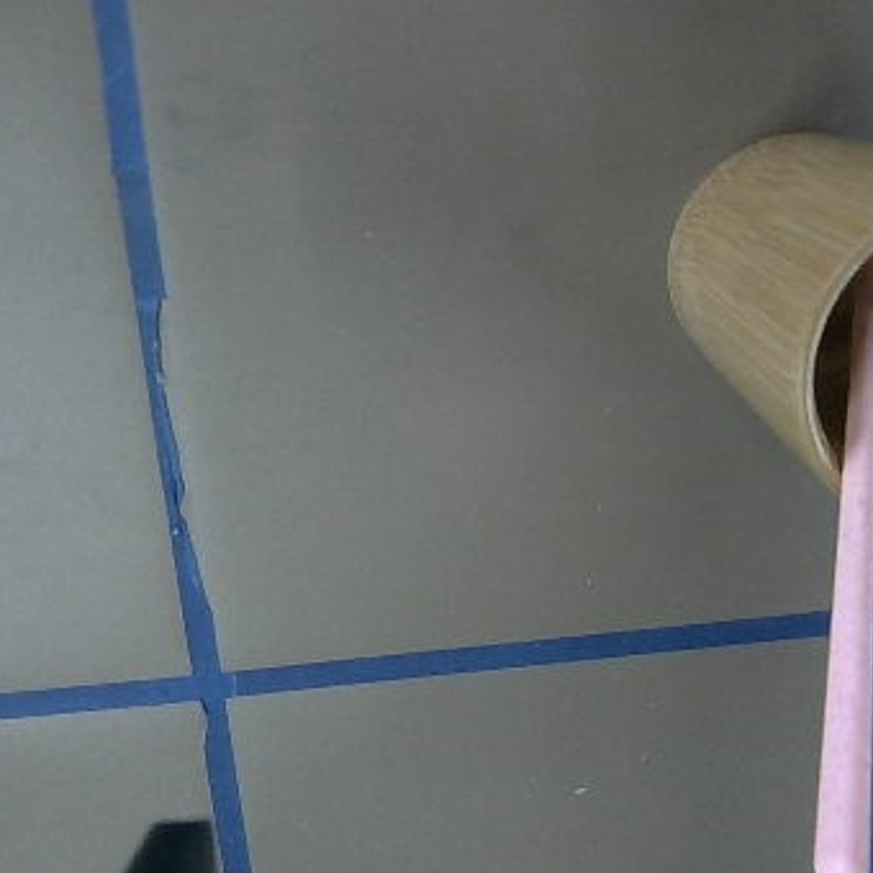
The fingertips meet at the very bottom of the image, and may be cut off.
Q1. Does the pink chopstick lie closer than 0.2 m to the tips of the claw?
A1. Yes

